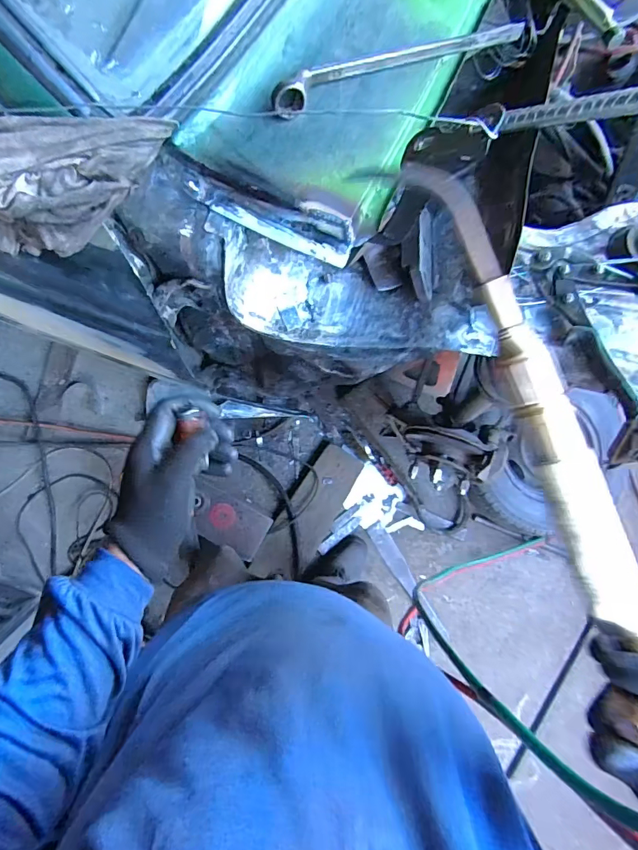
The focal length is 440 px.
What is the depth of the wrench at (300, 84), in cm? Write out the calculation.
Opposite edges: (272, 109), (525, 23)
Actual span across the view ≈ 23.9 cm
Span in the image = √((525 − 272)² + (109 − 23)²) = 267 px
Distance = focal length × actual span ÷ span in the image = 440 × 23.9 ÷ 267 = 39.4 cm
